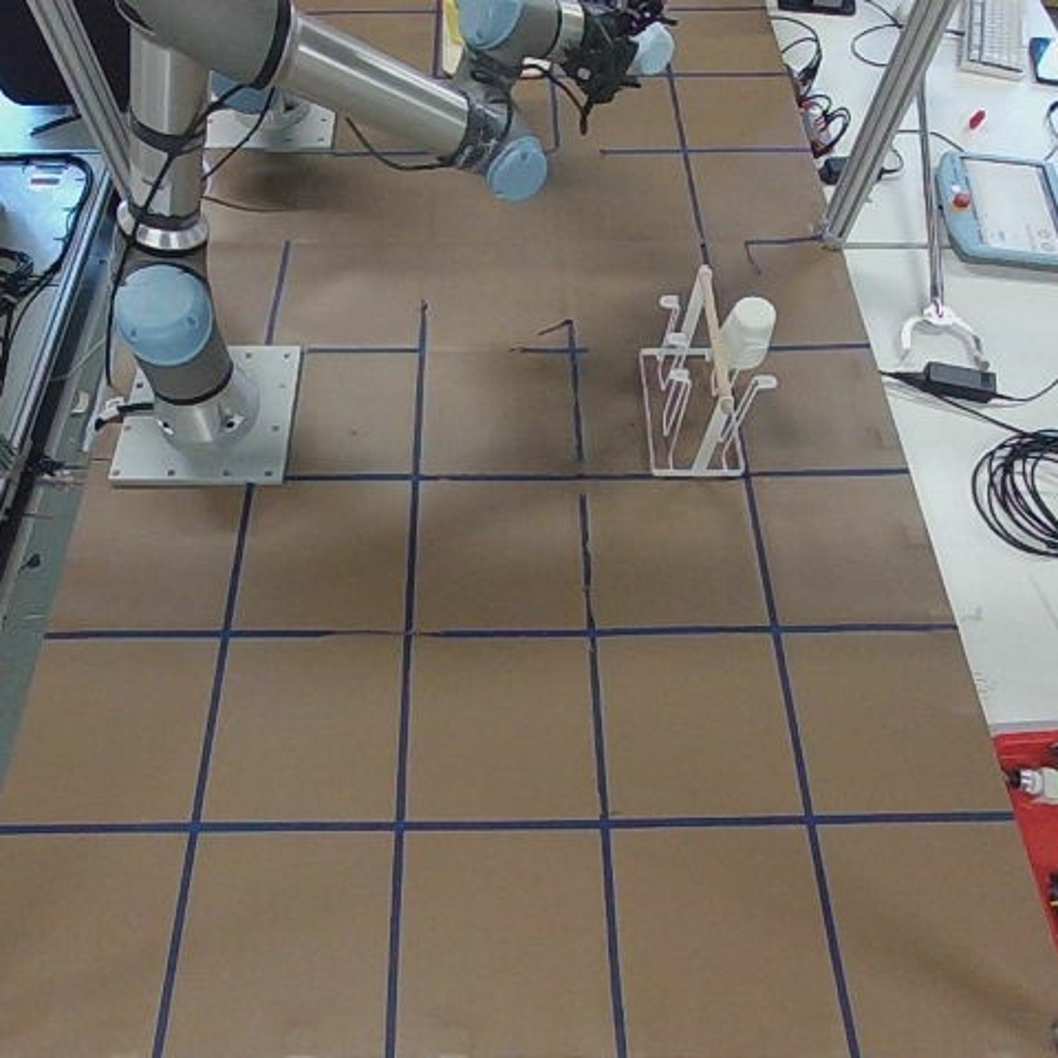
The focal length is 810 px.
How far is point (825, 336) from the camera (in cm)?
130.4
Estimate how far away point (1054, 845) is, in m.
0.988
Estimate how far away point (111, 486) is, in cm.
117.7
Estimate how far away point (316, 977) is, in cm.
87.4
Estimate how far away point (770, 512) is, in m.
1.148
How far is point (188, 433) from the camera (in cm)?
117.2
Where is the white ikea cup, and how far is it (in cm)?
(748, 331), 112.0 cm
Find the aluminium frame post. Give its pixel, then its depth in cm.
(918, 47), 110.2 cm
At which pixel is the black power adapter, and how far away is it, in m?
(951, 380), 1.334 m
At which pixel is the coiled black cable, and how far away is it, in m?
(1050, 492), 1.242 m
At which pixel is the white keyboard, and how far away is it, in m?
(999, 47), 1.766 m
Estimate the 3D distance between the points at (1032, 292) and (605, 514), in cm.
94.7
